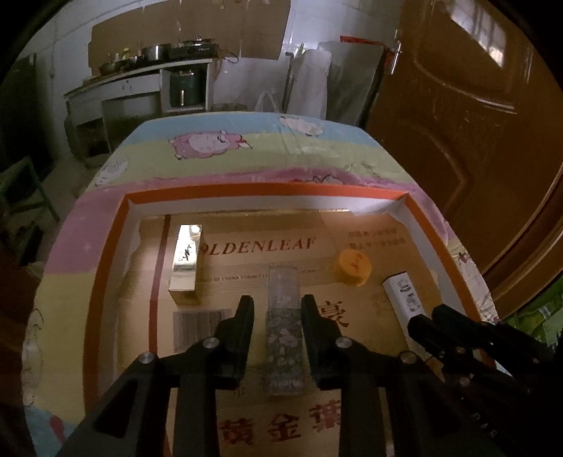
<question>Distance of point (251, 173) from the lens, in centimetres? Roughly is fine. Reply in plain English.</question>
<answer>Maybe 25 centimeters.</answer>
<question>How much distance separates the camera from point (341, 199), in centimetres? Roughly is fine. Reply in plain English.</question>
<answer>The camera is 21 centimeters from point (341, 199).</answer>
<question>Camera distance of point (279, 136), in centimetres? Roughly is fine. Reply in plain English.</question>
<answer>About 33 centimeters from the camera.</answer>
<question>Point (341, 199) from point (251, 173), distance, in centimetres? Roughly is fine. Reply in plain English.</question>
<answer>My estimate is 11 centimeters.</answer>
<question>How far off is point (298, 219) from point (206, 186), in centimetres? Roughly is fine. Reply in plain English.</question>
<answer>Approximately 9 centimeters.</answer>
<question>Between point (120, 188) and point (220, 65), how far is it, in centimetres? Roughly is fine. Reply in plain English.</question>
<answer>About 174 centimeters apart.</answer>
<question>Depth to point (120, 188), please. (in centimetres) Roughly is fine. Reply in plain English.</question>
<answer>Maybe 21 centimeters.</answer>
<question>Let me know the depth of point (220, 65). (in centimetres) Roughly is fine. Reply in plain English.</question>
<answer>Somewhere near 124 centimeters.</answer>
